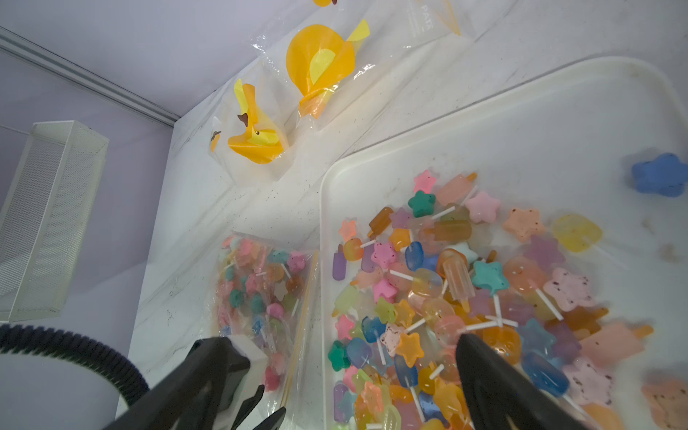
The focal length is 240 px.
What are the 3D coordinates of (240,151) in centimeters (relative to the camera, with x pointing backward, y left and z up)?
(-33.4, 14.5, 8.3)

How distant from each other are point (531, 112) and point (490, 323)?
15.3 centimetres

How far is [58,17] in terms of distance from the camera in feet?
1.407

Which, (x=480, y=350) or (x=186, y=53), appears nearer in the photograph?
(x=480, y=350)

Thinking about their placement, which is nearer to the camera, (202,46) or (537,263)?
(537,263)

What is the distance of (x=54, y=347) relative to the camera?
0.100 meters

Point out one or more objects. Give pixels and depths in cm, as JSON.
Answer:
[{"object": "tray", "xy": [522, 129], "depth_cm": 19.5}]

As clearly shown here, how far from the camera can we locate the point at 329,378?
24.6 centimetres

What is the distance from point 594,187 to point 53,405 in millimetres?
874

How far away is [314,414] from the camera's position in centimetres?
25.1

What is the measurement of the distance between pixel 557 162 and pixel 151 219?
2.642 ft

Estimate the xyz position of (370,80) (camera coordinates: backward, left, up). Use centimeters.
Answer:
(-29.5, -3.2, 15.3)

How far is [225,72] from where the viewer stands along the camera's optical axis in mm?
547

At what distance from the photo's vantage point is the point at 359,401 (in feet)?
0.691

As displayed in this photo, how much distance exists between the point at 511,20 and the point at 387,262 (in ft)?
0.756

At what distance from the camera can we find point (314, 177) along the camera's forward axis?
319mm

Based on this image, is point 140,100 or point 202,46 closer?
point 202,46

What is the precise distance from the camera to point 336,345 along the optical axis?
9.28 inches
